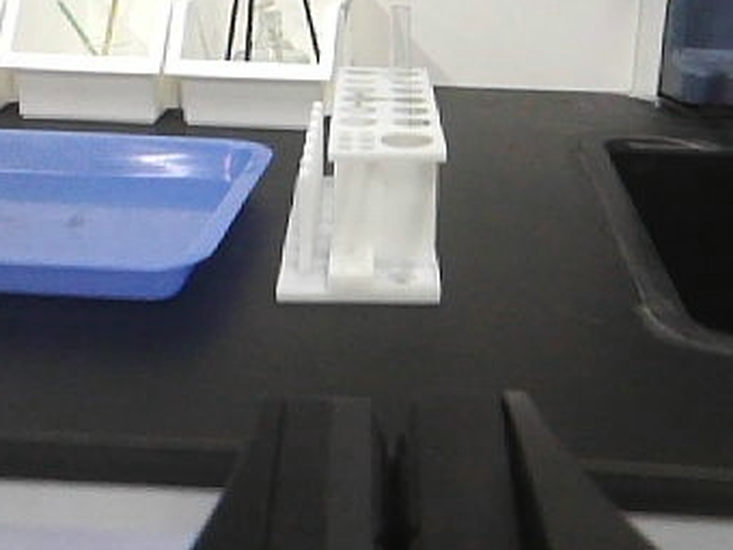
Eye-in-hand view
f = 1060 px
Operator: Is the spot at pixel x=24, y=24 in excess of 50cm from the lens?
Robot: Yes.
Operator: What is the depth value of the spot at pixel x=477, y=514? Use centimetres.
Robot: 10.1
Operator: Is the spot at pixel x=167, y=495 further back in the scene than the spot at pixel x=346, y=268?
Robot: No.
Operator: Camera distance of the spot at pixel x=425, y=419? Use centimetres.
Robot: 11.4
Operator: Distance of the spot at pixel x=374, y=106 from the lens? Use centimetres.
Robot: 69.1
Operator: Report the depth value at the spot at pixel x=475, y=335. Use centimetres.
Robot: 60.4
